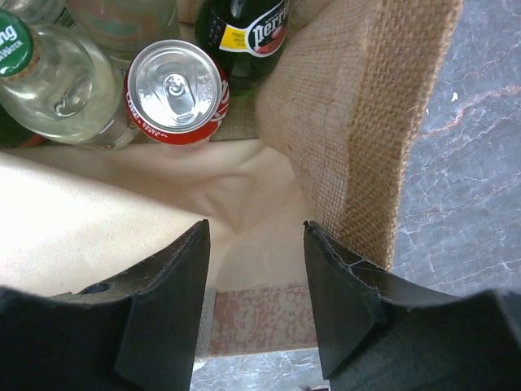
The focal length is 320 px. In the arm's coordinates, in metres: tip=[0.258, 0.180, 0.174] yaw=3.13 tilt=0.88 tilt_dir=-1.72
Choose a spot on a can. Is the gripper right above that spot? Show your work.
Can: at (176, 87)
Where the gripper would land: (226, 208)
Offset right in the picture ~ -0.039 m
Offset up in the picture ~ 0.080 m
Picture right, in the arm's axes = (cos(yaw), sin(yaw)) = (cos(3.13), sin(3.13)) = (-1.000, 0.012)
Picture up, in the arm's axes = (-sin(yaw), cos(yaw)) = (-0.012, -1.000)
Move = offset right * picture right + offset up * picture up = -0.039 * (-1.000, 0.012) + 0.080 * (-0.012, -1.000) = (0.038, -0.080) m
New position = tip + move = (0.258, 0.180) + (0.038, -0.080) = (0.296, 0.100) m
Length of the move = sqrt(0.038**2 + (-0.080)**2) = 0.089 m
Lined up (within 0.02 m)? 0.089 >= 0.02, so no
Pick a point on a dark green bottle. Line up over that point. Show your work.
Dark green bottle: at (241, 32)
Where the gripper would land: (226, 208)
Offset right in the picture ~ 0.001 m
Offset up in the picture ~ 0.115 m
Picture right, in the arm's axes = (cos(yaw), sin(yaw)) = (cos(3.13), sin(3.13)) = (-1.000, 0.012)
Picture up, in the arm's axes = (-sin(yaw), cos(yaw)) = (-0.012, -1.000)
Move = offset right * picture right + offset up * picture up = 0.001 * (-1.000, 0.012) + 0.115 * (-0.012, -1.000) = (-0.002, -0.115) m
New position = tip + move = (0.258, 0.180) + (-0.002, -0.115) = (0.256, 0.065) m
Length of the move = sqrt((-0.002)**2 + (-0.115)**2) = 0.115 m
Lined up before moving (within 0.02 m)? 0.115 >= 0.02, so no
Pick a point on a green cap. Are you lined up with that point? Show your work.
Green cap: at (17, 46)
Where the gripper would land: (226, 208)
Offset right in the picture ~ -0.096 m
Offset up in the picture ~ 0.076 m
Picture right, in the arm's axes = (cos(yaw), sin(yaw)) = (cos(3.13), sin(3.13)) = (-1.000, 0.012)
Picture up, in the arm's axes = (-sin(yaw), cos(yaw)) = (-0.012, -1.000)
Move = offset right * picture right + offset up * picture up = -0.096 * (-1.000, 0.012) + 0.076 * (-0.012, -1.000) = (0.095, -0.077) m
New position = tip + move = (0.258, 0.180) + (0.095, -0.077) = (0.353, 0.103) m
Length of the move = sqrt(0.095**2 + (-0.077)**2) = 0.122 m
Lined up (within 0.02 m)? 0.122 >= 0.02, so no
